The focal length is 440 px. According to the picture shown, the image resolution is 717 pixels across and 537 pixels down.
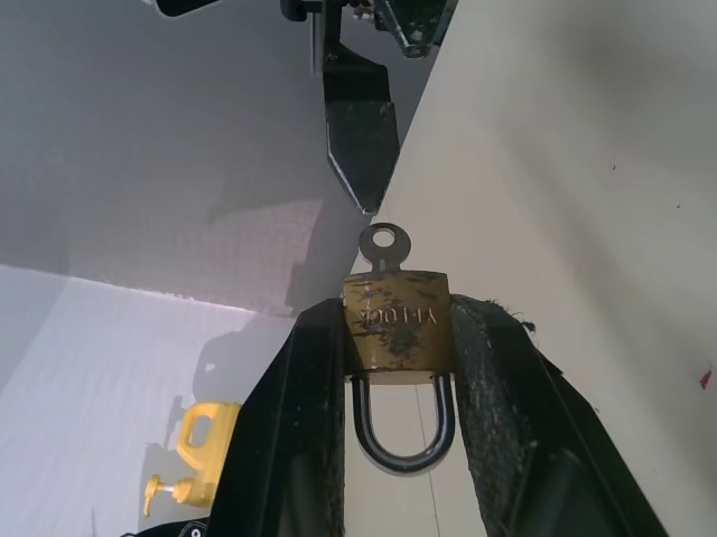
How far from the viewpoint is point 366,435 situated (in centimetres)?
8.6

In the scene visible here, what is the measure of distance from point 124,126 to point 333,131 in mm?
574

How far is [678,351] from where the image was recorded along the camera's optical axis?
15.8cm

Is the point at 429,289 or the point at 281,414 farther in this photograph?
the point at 429,289

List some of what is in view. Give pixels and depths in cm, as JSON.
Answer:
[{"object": "key", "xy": [382, 261], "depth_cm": 10.8}, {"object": "brass padlock", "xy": [397, 323], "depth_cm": 9.2}]

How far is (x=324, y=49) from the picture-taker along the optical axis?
0.157 meters

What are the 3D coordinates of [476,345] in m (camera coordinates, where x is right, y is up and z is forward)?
(0.021, -0.013, 0.078)

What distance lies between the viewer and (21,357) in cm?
68.3

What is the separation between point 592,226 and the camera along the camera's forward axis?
0.214m

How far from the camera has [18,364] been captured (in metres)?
0.675

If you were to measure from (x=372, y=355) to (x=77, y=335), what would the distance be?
804mm

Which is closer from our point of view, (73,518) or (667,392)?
(667,392)

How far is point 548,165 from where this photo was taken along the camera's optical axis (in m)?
0.259

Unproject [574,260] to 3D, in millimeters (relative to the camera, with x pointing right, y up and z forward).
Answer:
(108, 6, 221)

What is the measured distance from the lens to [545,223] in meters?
0.250

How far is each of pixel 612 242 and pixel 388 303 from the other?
154mm

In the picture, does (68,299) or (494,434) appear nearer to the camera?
(494,434)

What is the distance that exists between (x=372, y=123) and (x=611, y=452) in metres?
0.121
